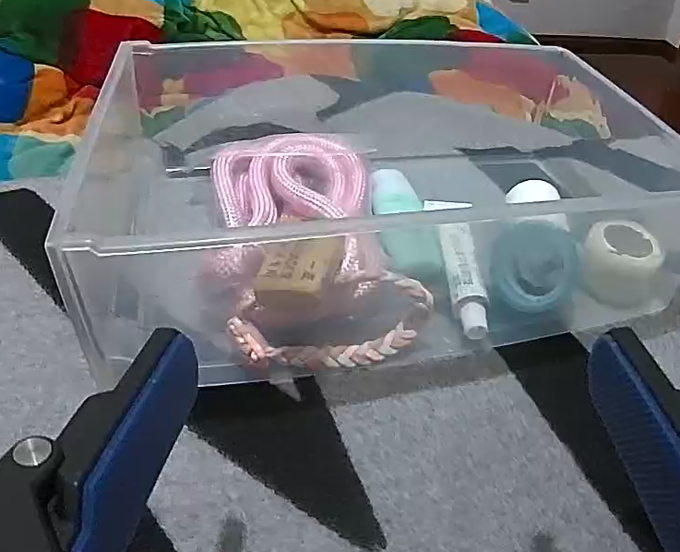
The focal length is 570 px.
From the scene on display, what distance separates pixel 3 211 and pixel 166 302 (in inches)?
6.47

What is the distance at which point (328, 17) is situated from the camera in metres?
0.76

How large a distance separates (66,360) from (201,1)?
0.66m

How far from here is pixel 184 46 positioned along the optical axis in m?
0.26

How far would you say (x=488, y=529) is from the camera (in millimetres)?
165

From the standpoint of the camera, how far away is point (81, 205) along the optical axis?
159 millimetres

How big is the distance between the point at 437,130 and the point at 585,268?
0.15 metres

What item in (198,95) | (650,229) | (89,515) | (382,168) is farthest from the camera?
(382,168)

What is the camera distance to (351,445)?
0.618ft

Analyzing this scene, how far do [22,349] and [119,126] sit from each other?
4.03 inches

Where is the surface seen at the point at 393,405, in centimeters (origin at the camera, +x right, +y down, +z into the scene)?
(1.9, 4.7, 20.1)

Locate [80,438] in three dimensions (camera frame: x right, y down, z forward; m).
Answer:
(-0.040, 0.027, 0.080)

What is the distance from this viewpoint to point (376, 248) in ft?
0.55

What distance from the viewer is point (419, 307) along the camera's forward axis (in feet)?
0.63

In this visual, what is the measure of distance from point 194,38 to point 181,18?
0.03 meters

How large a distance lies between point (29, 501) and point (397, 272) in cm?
13.2

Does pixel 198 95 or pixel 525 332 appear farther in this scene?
pixel 198 95

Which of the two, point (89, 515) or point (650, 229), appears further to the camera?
point (650, 229)

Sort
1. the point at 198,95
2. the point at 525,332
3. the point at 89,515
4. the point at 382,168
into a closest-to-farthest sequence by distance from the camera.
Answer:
the point at 89,515 < the point at 525,332 < the point at 198,95 < the point at 382,168

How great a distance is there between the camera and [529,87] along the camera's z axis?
312 millimetres

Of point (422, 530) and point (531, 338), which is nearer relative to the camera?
point (422, 530)

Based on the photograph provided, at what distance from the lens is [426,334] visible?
20.5cm

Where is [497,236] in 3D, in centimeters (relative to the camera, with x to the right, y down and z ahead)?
(5.0, -1.2, 17.5)
